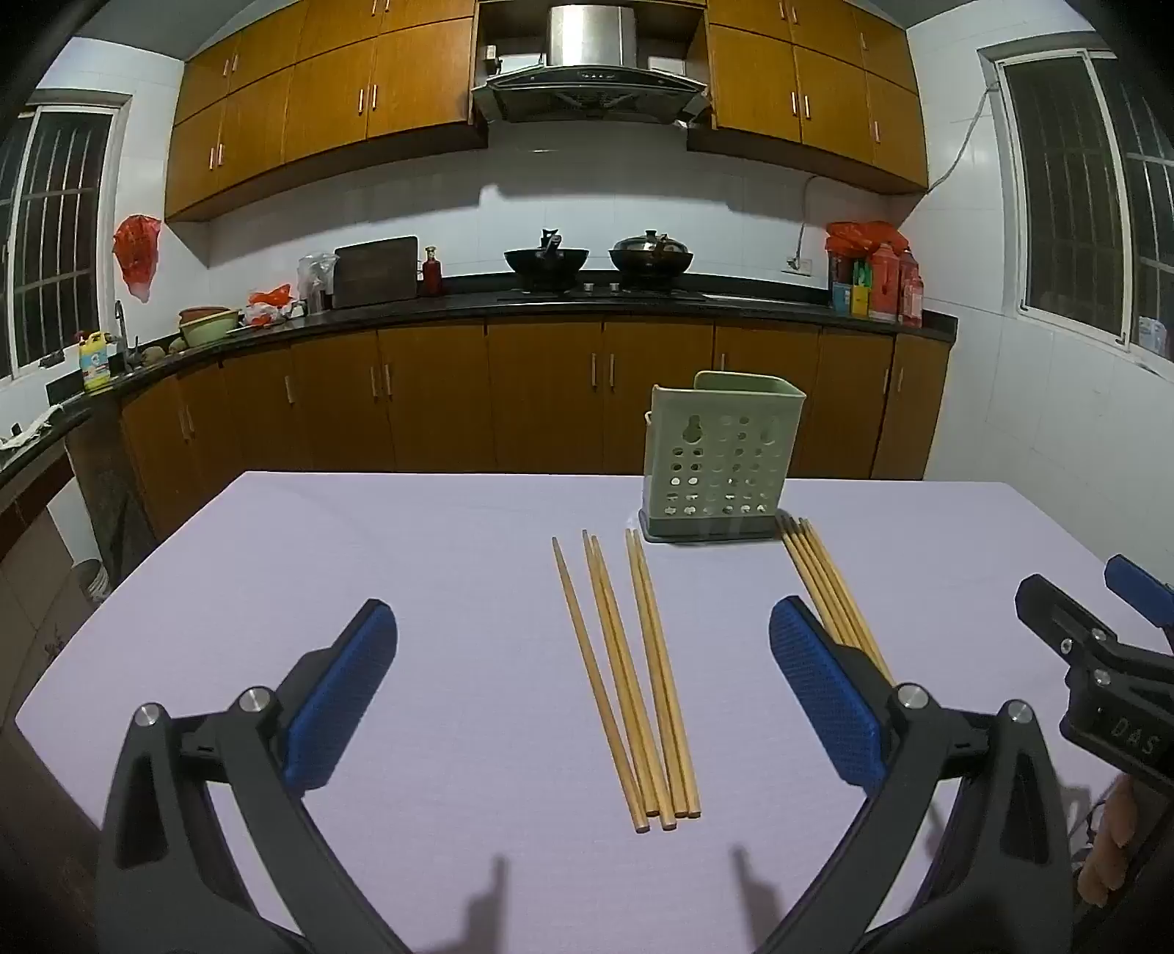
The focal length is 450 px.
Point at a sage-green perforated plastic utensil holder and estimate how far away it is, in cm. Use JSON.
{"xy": [719, 442], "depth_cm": 36.2}
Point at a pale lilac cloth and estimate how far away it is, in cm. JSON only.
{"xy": [475, 809], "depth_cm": 17.8}
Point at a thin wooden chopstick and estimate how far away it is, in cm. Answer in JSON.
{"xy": [629, 538], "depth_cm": 40.9}
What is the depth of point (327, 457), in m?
1.529
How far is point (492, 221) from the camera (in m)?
1.702
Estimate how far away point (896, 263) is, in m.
1.439
